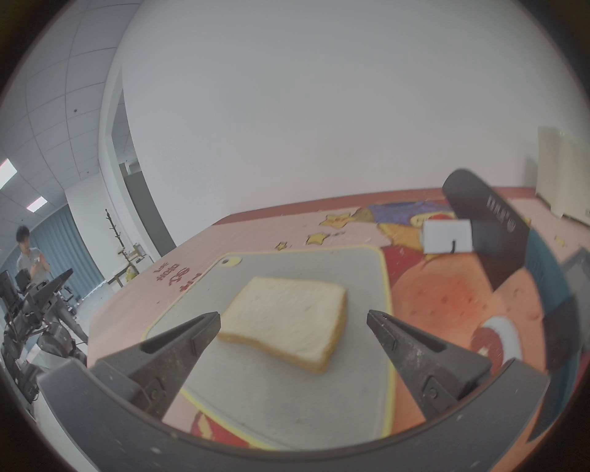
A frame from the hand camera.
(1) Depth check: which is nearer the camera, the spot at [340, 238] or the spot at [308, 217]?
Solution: The spot at [340, 238] is nearer the lens.
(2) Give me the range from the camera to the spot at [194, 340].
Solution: Somewhere near 0.062 meters.
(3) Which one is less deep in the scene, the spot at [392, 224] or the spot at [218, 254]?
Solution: The spot at [392, 224].
